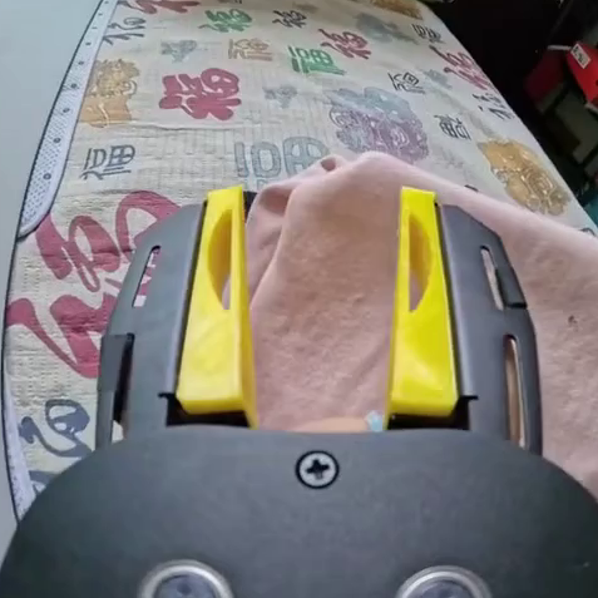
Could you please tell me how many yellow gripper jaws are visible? Two yellow jaws
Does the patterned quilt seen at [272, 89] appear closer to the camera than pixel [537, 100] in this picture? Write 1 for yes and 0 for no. 1
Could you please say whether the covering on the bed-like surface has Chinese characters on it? Yes, it does
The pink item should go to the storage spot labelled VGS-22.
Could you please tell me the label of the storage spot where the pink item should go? The pink item should go to the spot labelled VGS-22.
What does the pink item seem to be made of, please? Soft fabric
